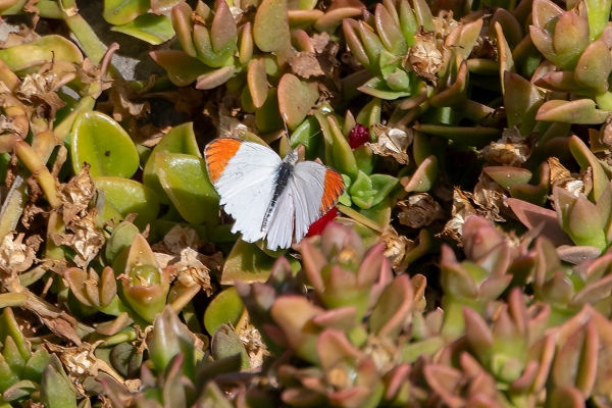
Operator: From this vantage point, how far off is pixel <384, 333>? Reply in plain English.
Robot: The distance between the lens and pixel <384, 333> is 236 millimetres.
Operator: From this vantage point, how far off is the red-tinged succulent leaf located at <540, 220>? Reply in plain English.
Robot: The distance between the lens and the red-tinged succulent leaf located at <540, 220> is 296 millimetres.
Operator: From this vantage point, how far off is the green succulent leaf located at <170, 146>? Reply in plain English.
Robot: The distance between the lens and the green succulent leaf located at <170, 146> is 360 millimetres.
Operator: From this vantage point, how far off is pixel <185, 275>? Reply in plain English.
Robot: The distance between the lens and pixel <185, 275> is 333 millimetres.
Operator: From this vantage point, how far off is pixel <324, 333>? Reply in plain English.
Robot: The distance between the lens and pixel <324, 333> is 224 millimetres.
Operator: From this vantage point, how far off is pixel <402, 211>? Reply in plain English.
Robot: The distance between the lens and pixel <402, 211> is 337 millimetres.
